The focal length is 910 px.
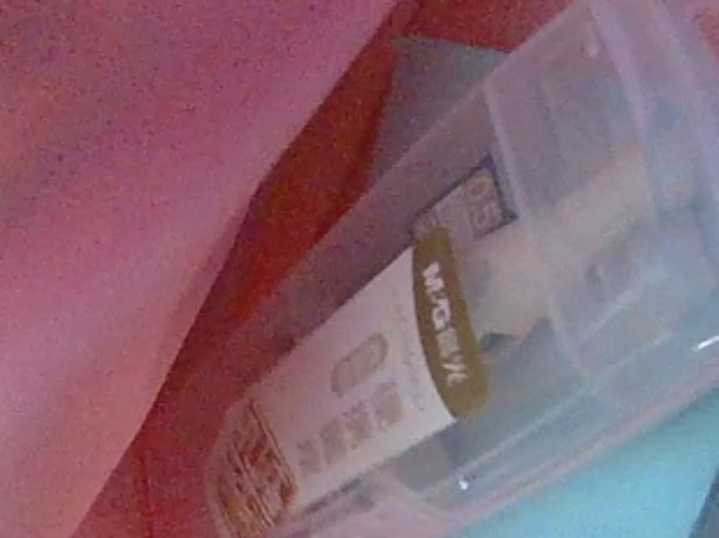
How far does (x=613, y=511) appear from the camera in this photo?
0.094 m

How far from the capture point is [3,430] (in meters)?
0.080

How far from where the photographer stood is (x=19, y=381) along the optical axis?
3.14 inches

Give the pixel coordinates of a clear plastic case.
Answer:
[532, 267]

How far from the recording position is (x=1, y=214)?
8.0 centimetres

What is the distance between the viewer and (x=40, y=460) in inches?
3.28

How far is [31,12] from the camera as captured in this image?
0.259 ft

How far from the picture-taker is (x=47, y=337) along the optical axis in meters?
0.081

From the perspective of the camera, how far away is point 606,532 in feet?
0.309
